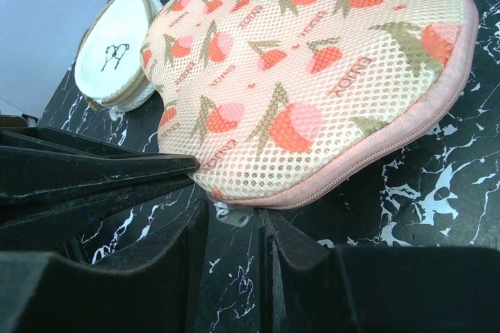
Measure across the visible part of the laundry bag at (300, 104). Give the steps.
Physical size ≈ 15.6 cm
Opposite edges: (164, 104), (452, 104)
Apparent size = 452 - 164 = 288 px
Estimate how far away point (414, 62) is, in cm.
11.9
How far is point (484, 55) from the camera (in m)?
0.188
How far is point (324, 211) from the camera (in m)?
0.219
